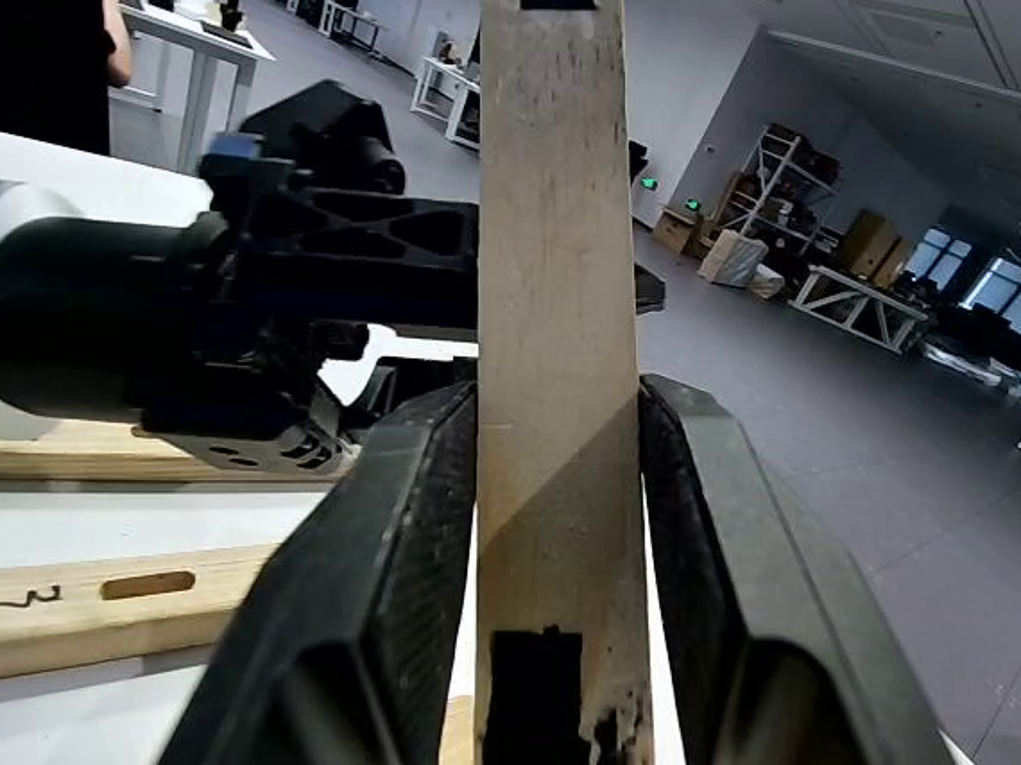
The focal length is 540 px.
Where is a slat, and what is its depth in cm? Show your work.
Location: (557, 176)
Endpoints: (480, 345), (636, 345)
Apparent span = 636 − 480 = 156 px
True span ≈ 2.9 cm
Depth = focal length × true span ÷ apparent span = 540 × 2.9 ÷ 156 = 10.0 cm
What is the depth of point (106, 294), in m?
0.129
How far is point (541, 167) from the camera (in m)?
0.108
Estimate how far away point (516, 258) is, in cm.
10.3
